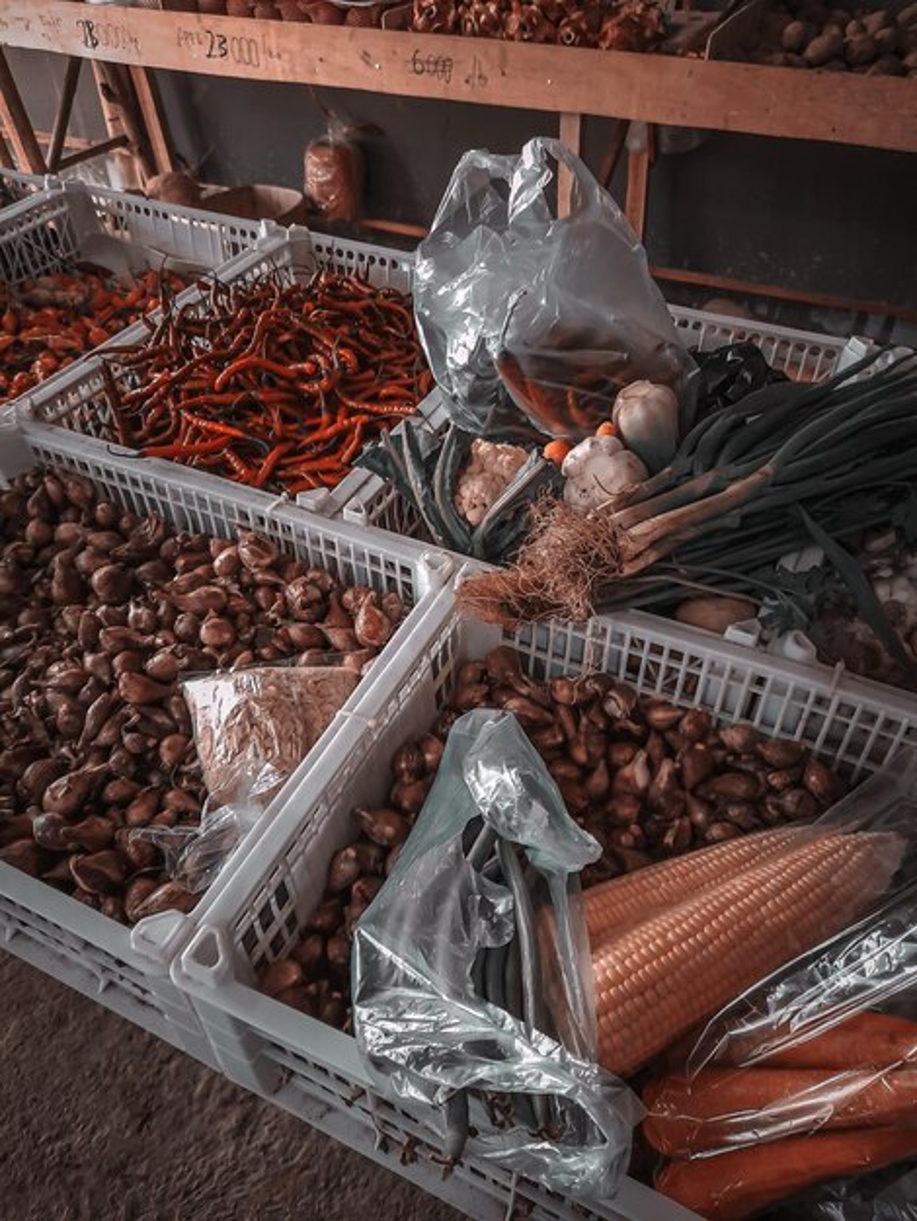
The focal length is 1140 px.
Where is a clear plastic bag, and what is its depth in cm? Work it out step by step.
Pixel: (459, 960)
Opposite edges: (455, 726), (525, 1175)
Size in the image = √((525 − 455)² + (1175 − 726)²) = 454 px
True size ≈ 24.9 cm
Depth = focal length × true size / size in the image = 1140 × 24.9 / 454 = 62.5 cm
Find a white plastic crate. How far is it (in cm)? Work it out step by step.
Pixel: (268, 254)
Opposite edges: (41, 422), (404, 254)
Size in the image = √((404 − 41)² + (422 − 254)²) = 400 px
True size ≈ 44.6 cm
Depth = focal length × true size / size in the image = 1140 × 44.6 / 400 = 127.1 cm
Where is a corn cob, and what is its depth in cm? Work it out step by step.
Pixel: (730, 943)
Opposite edges: (598, 1021), (898, 837)
Size in the image = √((898 − 598)² + (1021 − 837)²) = 352 px
True size ≈ 20.0 cm
Depth = focal length × true size / size in the image = 1140 × 20.0 / 352 = 64.8 cm
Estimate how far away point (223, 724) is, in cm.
80.9
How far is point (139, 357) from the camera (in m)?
1.139
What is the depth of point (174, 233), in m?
1.445
